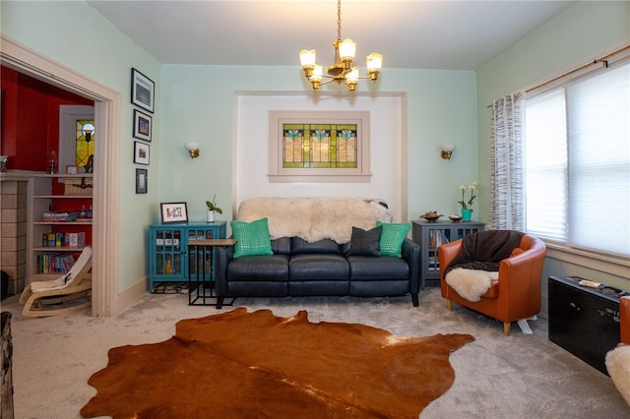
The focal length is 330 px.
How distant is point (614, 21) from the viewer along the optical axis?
8.61 ft

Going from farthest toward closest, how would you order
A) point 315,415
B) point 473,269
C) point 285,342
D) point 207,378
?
point 473,269, point 285,342, point 207,378, point 315,415

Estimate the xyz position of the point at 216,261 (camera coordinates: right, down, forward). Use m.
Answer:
(-1.04, 0.55, 3.48)

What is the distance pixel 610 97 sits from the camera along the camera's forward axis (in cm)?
268

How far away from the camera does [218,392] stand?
6.44ft

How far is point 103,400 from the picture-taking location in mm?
1898

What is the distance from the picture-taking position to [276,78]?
4492mm

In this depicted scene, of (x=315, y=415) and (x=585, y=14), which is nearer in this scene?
(x=315, y=415)

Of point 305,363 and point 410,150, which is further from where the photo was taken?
point 410,150

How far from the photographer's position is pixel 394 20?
10.6 feet

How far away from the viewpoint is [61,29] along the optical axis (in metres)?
2.73

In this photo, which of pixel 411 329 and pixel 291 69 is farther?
pixel 291 69

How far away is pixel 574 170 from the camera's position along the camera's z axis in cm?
303

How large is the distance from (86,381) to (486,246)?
360 centimetres

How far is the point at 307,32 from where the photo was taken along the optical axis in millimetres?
3520

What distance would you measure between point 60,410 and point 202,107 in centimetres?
365

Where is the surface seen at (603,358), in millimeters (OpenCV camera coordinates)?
(1928, 995, 2203)

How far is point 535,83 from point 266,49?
2977mm

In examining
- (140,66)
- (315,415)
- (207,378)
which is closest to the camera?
(315,415)

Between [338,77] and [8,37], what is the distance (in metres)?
2.29

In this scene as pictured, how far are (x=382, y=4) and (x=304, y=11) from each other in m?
0.71

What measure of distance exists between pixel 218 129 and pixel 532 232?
4.03m

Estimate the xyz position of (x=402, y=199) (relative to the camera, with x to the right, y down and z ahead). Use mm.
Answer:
(1263, -150, 4785)
